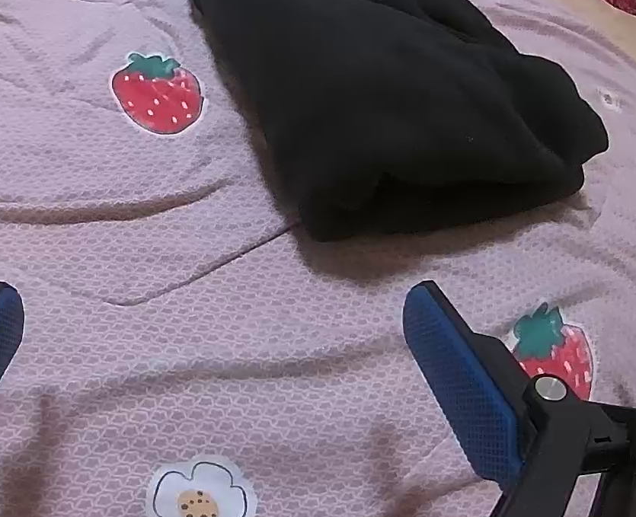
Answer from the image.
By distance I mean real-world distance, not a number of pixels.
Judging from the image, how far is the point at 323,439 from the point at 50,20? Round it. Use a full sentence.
The estimated distance from the point at 50,20 to the point at 323,439 is 30 cm.

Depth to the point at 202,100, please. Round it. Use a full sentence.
In this image, the depth of the point at 202,100 is roughly 25 cm.

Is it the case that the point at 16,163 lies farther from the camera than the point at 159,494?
Yes

